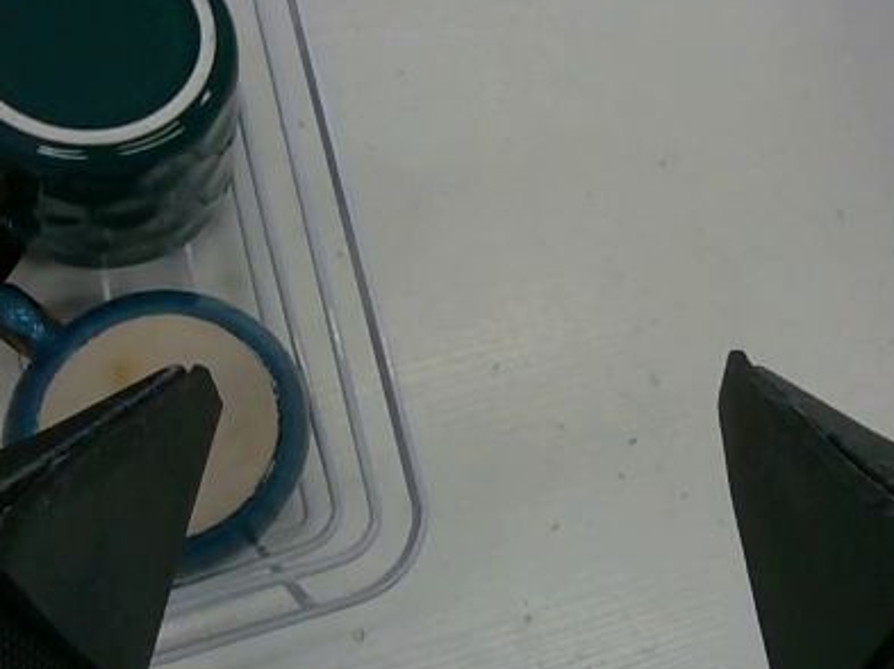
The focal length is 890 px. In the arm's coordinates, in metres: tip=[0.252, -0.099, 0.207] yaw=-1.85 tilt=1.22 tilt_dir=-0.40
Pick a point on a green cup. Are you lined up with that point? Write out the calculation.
Green cup: pixel (83, 60)
Where the gripper would land if it went straight down: (311, 515)
Gap right in the picture: about -0.082 m
Gap up in the picture: about 0.108 m
Picture right, in the arm's axes = (cos(yaw), sin(yaw)) = (cos(-1.85), sin(-1.85)) = (-0.276, -0.961)
Picture up, in the arm's axes = (-sin(yaw), cos(yaw)) = (0.961, -0.276)
Move = gap right * picture right + gap up * picture up = -0.082 * (-0.276, -0.961) + 0.108 * (0.961, -0.276) = (0.126, 0.049) m
Goal = tip + move = (0.252, -0.099) + (0.126, 0.049) = (0.378, -0.050) m
Length of the move = sqrt(0.126^2 + 0.049^2) = 0.135 m
Lined up (within 0.02 m)? 0.135 >= 0.02, so no
